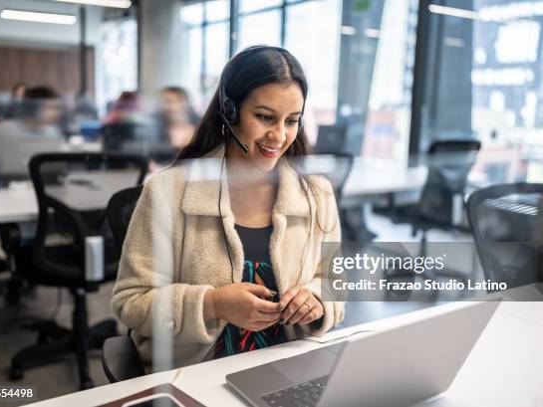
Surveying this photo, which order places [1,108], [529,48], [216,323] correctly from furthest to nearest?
[529,48] → [1,108] → [216,323]

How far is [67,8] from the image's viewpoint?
1.08 m

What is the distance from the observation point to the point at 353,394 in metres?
0.72

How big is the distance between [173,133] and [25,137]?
0.78 metres

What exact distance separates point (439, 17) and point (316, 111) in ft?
8.10

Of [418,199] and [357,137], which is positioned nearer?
[418,199]

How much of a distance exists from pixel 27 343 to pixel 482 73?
3.14m

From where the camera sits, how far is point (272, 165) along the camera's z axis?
1.17 metres

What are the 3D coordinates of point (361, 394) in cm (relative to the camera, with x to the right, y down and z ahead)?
(12, 25, 73)

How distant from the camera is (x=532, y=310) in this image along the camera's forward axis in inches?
46.8

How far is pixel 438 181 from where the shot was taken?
3201 millimetres

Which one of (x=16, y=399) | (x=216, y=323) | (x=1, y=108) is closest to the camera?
(x=16, y=399)

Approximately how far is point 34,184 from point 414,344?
155 centimetres

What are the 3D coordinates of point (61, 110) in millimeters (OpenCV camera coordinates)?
(-1078, -475, 2821)

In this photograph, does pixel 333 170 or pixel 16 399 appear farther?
pixel 333 170

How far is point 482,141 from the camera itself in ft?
11.1

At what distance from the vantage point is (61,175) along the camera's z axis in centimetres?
186

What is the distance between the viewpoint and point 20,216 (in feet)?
6.51

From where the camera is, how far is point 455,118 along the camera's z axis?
4045 mm

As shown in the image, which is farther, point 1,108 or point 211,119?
point 1,108

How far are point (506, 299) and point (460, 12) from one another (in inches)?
116

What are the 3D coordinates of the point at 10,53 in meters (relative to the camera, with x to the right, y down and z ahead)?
(-0.75, -0.43, 1.57)

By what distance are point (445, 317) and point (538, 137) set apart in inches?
108
